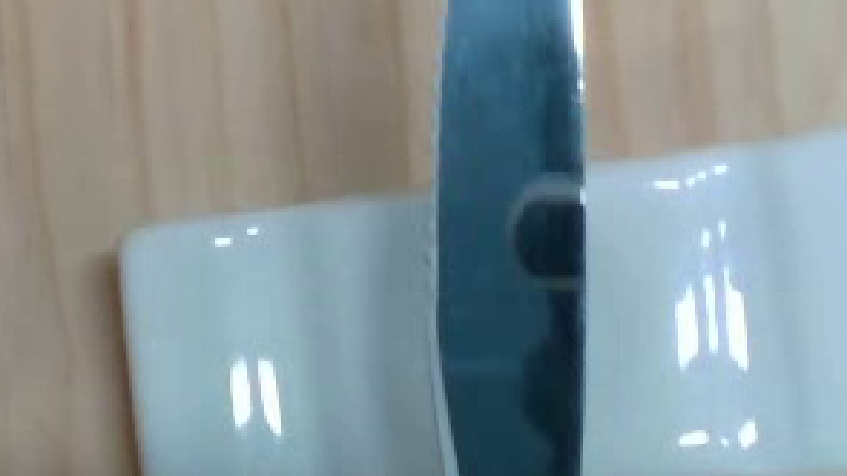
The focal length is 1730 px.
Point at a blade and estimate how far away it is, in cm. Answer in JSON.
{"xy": [512, 96], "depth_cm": 17.4}
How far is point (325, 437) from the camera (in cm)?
23.0
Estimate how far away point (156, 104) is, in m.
0.25
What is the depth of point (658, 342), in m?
0.22
